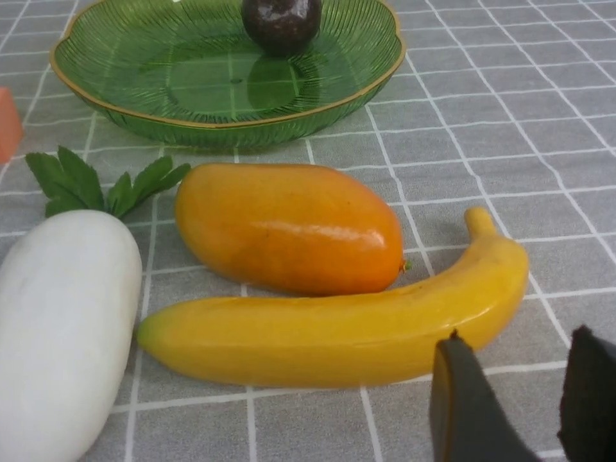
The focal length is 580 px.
Question: What's the depth to the banana located at (344, 333)? No need to be exact. Use a full sentence.
Answer: The distance between the lens and the banana located at (344, 333) is 23 cm.

Question: Estimate the camera's range to the surface at (132, 81). No need to be exact. Use a full sentence.
Answer: The picture puts the surface at (132, 81) at a depth of 45 cm.

Question: From this vantage point, how far off is the surface at (460, 186)? No need to be exact. Use a full sentence.
Answer: The estimated depth of the surface at (460, 186) from the camera is 36 cm.

Question: Depth to the surface at (525, 156), please. No need to be exact. Use a full sentence.
Answer: The distance from the camera to the surface at (525, 156) is 38 cm.

Question: Which one is farther, camera-wise: the surface at (327, 407) or the surface at (396, 106)? Use a full sentence.
Answer: From the camera's viewpoint, the farther of the surface at (327, 407) and the surface at (396, 106) is the surface at (396, 106).

Question: Can you tell how far the surface at (144, 339) is from the camera? No need to be exact. Use a full sentence.
Answer: From the viewpoint of this photo, the surface at (144, 339) is 25 cm away.

Question: Is the separation between the surface at (124, 231) and the camera under 20 cm?
Answer: No

Question: Not the pixel distance, the real one: how far is the surface at (132, 81) from the banana located at (344, 333)? No need to be exact. Use a full sentence.
Answer: The distance of the surface at (132, 81) from the banana located at (344, 333) is about 31 cm.

